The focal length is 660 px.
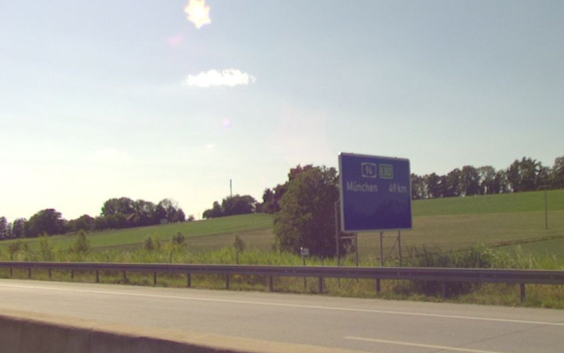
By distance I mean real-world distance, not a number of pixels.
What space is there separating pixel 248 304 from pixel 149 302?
9.46 ft

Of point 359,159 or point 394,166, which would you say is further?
point 394,166

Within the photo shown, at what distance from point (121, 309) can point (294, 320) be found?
4.82 meters

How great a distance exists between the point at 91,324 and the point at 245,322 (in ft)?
9.08

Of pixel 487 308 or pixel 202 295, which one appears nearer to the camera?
pixel 487 308

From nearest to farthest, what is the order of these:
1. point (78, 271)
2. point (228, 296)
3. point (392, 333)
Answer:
point (392, 333)
point (228, 296)
point (78, 271)

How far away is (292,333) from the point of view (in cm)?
1024

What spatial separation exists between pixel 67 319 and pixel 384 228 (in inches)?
457

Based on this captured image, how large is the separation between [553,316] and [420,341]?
4.15 m

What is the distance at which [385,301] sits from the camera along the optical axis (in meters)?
16.3

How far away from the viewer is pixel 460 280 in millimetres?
15634

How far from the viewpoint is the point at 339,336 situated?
9585 millimetres

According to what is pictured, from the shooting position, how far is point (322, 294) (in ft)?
60.1

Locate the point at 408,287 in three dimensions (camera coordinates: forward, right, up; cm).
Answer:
(1898, 367, -312)

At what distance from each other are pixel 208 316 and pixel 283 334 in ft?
12.4

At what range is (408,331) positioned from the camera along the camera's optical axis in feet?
33.2

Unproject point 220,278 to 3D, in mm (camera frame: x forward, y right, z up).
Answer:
(24389, -2260, -3670)

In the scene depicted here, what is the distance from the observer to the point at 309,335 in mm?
9970

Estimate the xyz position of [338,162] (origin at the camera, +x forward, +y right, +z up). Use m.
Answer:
(19.95, 1.70, 0.41)

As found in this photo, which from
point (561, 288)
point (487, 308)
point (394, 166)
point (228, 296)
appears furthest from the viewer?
point (394, 166)

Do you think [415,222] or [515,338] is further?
[415,222]

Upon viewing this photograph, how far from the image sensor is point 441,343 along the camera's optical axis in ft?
28.7

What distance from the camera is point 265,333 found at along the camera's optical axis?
10.2 meters
